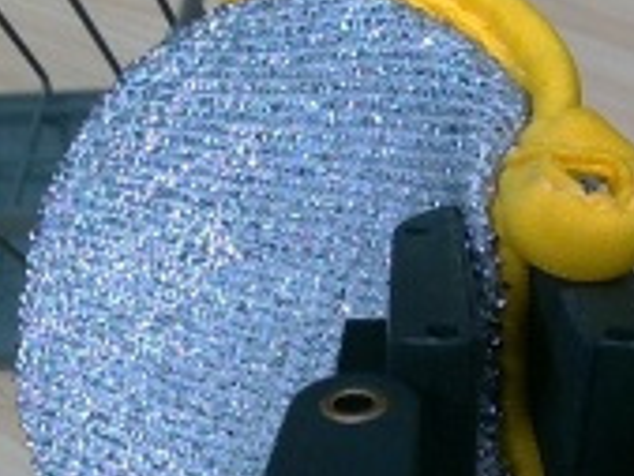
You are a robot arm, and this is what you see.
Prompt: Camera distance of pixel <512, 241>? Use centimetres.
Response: 9.1

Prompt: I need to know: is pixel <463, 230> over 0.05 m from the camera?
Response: yes

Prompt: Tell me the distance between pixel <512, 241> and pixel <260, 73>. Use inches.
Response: 1.4

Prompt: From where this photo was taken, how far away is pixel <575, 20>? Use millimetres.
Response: 324

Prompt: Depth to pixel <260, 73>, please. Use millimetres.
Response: 101

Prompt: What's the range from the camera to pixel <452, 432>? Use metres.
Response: 0.075

